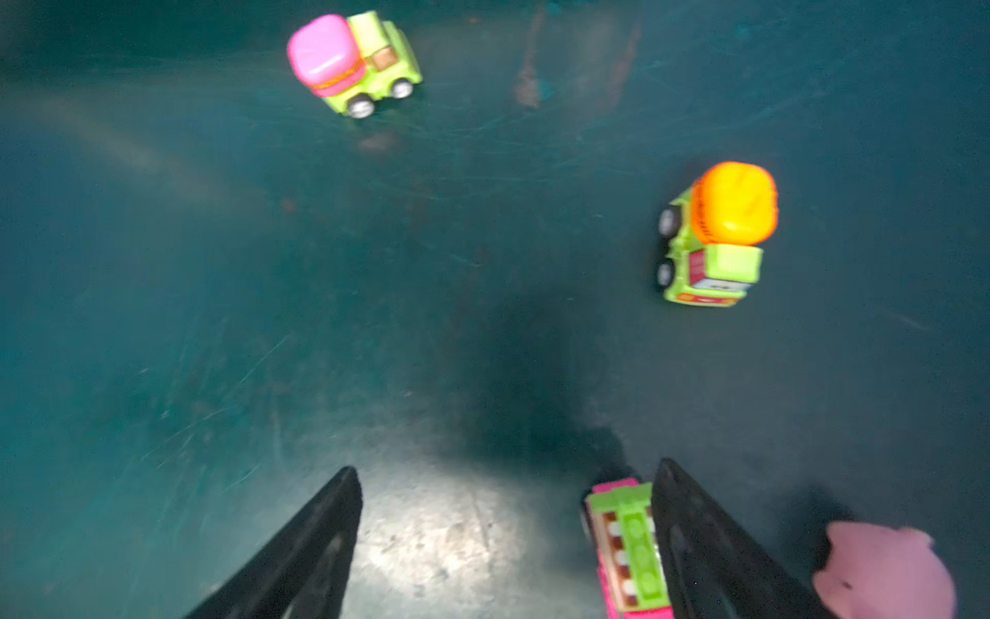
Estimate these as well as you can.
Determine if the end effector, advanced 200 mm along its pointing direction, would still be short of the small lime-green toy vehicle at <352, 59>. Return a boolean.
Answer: False
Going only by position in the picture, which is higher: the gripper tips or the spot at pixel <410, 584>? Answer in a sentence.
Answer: In the picture, the gripper tips appear higher than the spot at pixel <410, 584>.
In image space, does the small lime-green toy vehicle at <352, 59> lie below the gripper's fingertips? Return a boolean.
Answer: False.
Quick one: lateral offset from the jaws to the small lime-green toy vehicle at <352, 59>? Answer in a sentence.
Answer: The side offset from the fingertips to the small lime-green toy vehicle at <352, 59> works out to 64 mm to the left.
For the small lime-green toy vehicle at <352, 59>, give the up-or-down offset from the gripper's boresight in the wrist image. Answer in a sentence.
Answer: In the wrist view, the vertical jog that puts the tool tip in line with the small lime-green toy vehicle at <352, 59> is 102 mm up.
